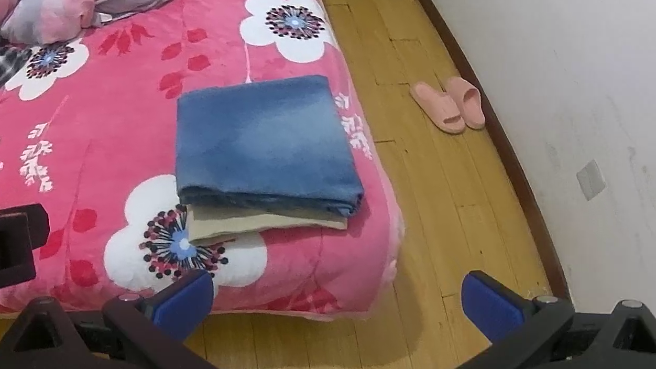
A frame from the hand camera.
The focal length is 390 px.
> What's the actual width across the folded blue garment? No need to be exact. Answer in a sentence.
The folded blue garment measures 23 cm across.
